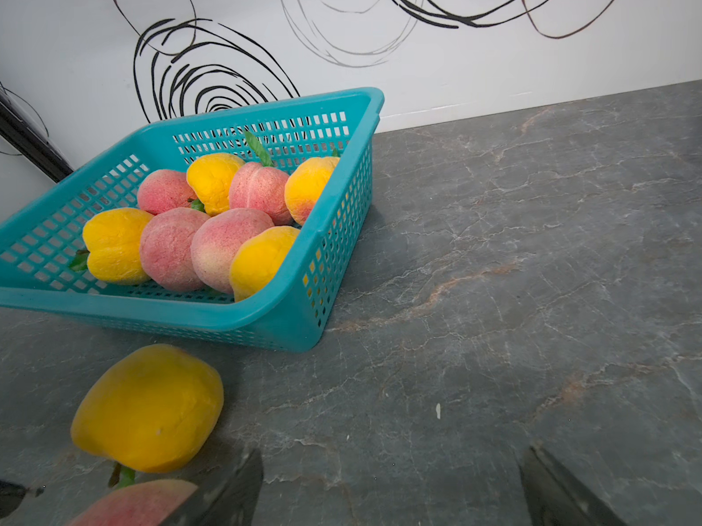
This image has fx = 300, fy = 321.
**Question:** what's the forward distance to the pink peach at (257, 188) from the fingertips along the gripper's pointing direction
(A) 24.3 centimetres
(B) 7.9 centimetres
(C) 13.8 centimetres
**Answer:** A

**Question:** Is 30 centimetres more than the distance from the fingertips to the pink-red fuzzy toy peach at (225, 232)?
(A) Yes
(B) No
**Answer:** A

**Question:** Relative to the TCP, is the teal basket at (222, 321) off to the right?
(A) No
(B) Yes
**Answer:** A

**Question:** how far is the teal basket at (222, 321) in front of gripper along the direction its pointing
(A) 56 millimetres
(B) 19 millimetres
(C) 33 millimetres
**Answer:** A

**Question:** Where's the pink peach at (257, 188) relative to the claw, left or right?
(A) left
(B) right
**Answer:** A

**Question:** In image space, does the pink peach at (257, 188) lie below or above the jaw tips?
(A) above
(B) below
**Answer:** A

